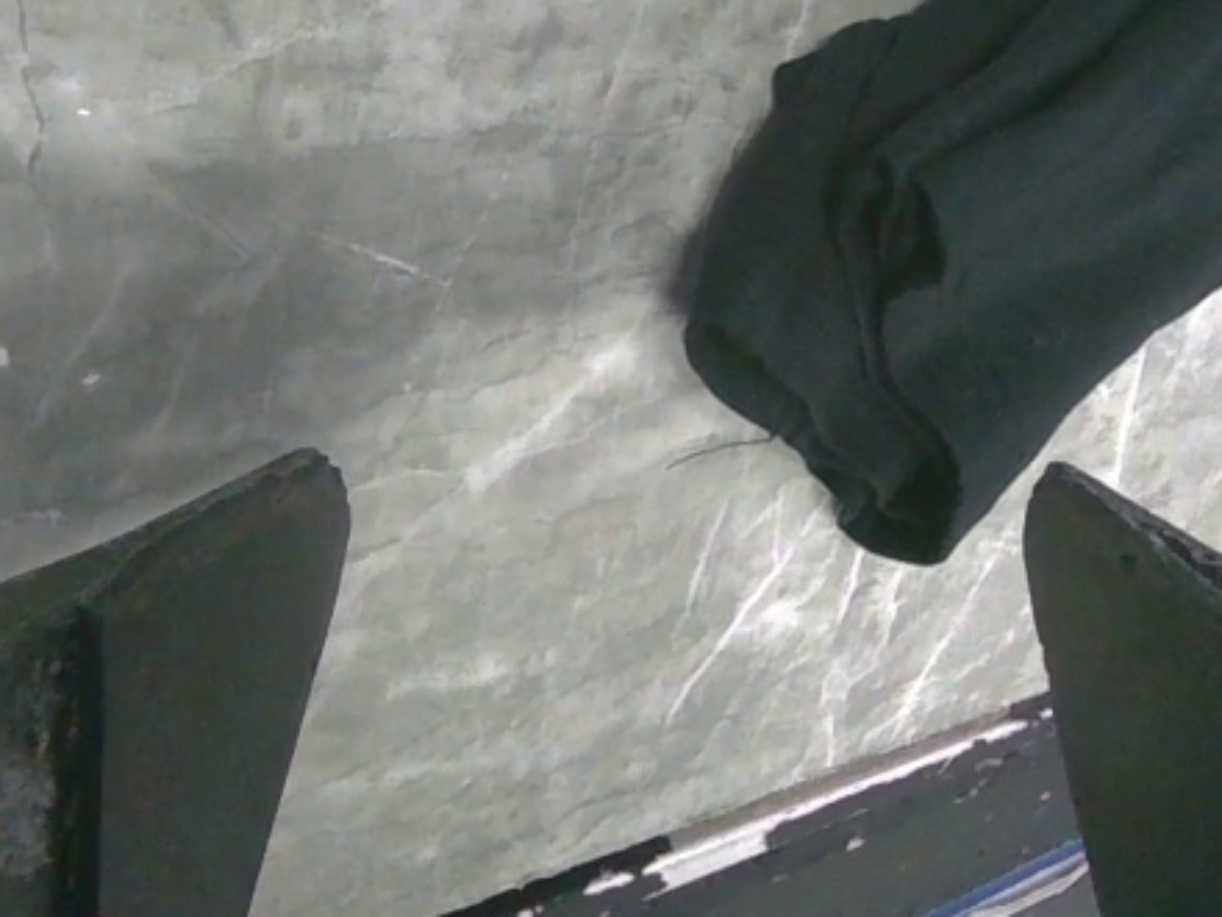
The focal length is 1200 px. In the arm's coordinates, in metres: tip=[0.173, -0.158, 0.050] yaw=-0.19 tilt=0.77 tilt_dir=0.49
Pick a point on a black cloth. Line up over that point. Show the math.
Black cloth: at (1037, 148)
Going straight down, the gripper lands at: (517, 354)
Gap right in the picture ~ 0.089 m
Gap up in the picture ~ 0.022 m
Picture right, in the arm's axes = (cos(yaw), sin(yaw)) = (cos(-0.19), sin(-0.19)) = (0.982, -0.189)
Picture up, in the arm's axes = (-sin(yaw), cos(yaw)) = (0.189, 0.982)
Move = gap right * picture right + gap up * picture up = 0.089 * (0.982, -0.189) + 0.022 * (0.189, 0.982) = (0.092, 0.005) m
New position = tip + move = (0.173, -0.158) + (0.092, 0.005) = (0.265, -0.153) m
Length of the move = sqrt(0.092**2 + 0.005**2) = 0.092 m
Lined up to begin with (within 0.02 m)? 0.092 >= 0.02, so no
